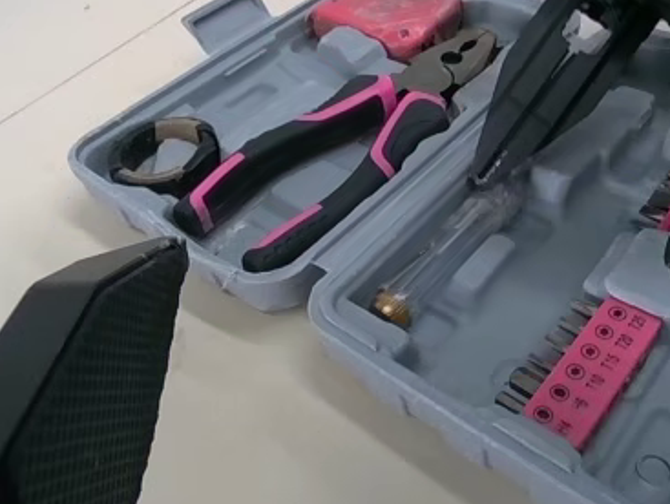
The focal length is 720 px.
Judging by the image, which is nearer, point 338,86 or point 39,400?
point 39,400

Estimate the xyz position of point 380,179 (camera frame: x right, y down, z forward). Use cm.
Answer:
(1.5, -2.4, 24.1)

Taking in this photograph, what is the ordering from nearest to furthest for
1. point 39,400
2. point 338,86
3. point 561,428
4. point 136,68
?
point 39,400
point 561,428
point 338,86
point 136,68

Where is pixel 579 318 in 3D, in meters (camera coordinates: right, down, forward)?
(0.068, 0.018, 0.200)

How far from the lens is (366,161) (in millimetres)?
247

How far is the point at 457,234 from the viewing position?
0.755 ft

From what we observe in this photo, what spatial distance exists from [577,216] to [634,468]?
0.296 ft

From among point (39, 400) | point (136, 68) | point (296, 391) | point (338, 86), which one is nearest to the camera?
point (39, 400)

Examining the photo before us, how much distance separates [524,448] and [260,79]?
209 mm

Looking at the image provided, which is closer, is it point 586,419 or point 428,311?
point 586,419

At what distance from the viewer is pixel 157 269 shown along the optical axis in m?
0.089

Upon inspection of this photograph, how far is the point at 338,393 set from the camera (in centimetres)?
21.1

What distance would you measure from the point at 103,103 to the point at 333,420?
226 millimetres

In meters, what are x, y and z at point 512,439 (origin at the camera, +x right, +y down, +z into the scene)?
(0.041, 0.043, 0.167)

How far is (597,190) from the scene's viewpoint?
9.47 inches

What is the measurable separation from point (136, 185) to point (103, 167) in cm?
2.7

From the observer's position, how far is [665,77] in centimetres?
27.2

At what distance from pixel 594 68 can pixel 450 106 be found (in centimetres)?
7.0

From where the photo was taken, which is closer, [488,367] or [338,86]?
[488,367]

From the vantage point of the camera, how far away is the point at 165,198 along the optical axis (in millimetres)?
263

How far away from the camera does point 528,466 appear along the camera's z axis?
0.531 feet

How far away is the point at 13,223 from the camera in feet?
0.980

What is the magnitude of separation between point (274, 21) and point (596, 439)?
0.735 feet
